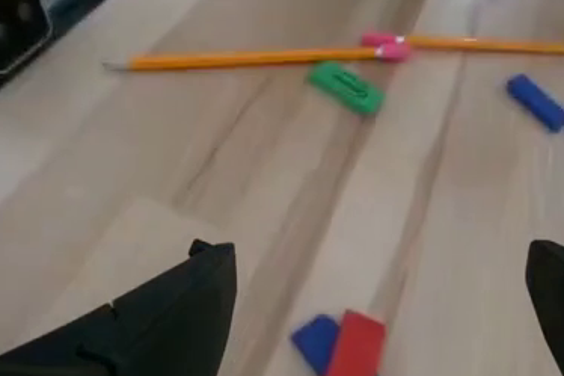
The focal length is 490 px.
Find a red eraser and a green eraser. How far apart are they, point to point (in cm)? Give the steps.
Red eraser: pixel (353, 369), depth ~ 20.5 cm
Green eraser: pixel (353, 91), depth ~ 30.6 cm
Gap in the image plane ~ 13.5 cm
Depth gap = 30.6 - 20.5 = 10.1 cm
Distance = sqrt(gap in the image plane**2 + depth gap**2) = sqrt(13.5**2 + 10.1**2) = 16.9 cm
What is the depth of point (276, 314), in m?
0.223
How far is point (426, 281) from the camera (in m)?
0.253
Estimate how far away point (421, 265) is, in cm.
25.7
